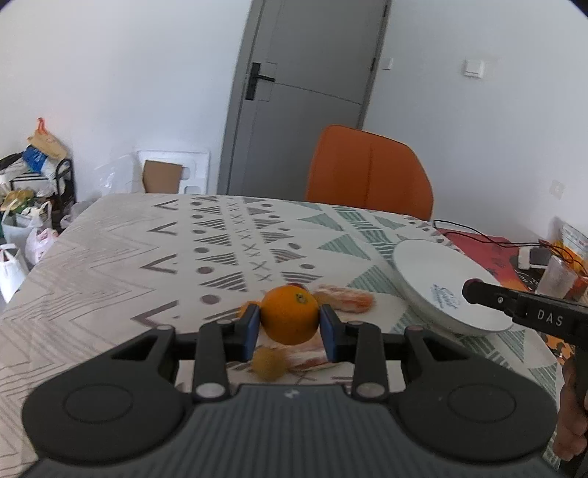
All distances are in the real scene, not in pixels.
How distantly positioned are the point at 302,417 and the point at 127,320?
210mm

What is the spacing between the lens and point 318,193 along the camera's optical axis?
71.0cm

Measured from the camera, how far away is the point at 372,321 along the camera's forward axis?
0.893 ft

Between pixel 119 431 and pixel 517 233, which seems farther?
pixel 517 233

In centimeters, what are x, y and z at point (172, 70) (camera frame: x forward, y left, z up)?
(118.6, 66.8, 98.0)

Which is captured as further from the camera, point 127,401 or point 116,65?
point 116,65

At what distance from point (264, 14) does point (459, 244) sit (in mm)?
1542

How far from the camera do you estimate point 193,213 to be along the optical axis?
39.7 cm

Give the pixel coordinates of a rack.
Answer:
(58, 178)

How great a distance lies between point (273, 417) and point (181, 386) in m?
0.154

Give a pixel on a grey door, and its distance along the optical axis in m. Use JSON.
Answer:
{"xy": [309, 96], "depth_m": 1.485}

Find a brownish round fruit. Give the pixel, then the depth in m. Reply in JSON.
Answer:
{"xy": [269, 363], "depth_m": 0.186}

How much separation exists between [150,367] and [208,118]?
1.609 m

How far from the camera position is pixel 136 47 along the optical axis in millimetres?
1036

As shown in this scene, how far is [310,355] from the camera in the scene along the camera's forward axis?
0.670ft

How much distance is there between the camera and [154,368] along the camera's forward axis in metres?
0.063

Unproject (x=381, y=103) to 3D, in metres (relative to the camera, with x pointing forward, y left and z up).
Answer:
(1.467, -0.555, 0.879)

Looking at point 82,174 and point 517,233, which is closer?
point 517,233

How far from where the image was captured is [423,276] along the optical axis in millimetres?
362

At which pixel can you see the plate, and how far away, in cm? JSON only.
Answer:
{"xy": [423, 268], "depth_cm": 37.2}

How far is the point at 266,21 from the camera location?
116.8 cm
